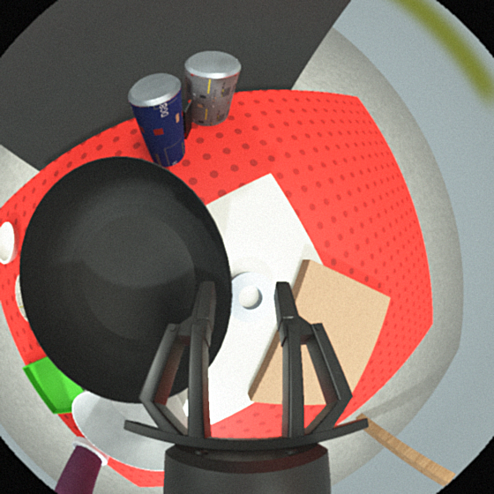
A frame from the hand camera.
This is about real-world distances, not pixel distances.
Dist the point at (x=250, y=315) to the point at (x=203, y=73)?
31.1 centimetres
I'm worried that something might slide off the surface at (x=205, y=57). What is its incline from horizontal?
0°
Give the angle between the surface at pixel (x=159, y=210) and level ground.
54°
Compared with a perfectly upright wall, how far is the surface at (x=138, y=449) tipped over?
13°
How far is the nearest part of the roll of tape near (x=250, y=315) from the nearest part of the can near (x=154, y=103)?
18.0 centimetres
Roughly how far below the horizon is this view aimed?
76°
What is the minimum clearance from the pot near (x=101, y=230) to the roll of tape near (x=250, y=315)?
2.1 centimetres
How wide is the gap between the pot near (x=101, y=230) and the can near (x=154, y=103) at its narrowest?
4.1 centimetres
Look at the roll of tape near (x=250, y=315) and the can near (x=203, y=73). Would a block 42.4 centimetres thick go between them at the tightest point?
no
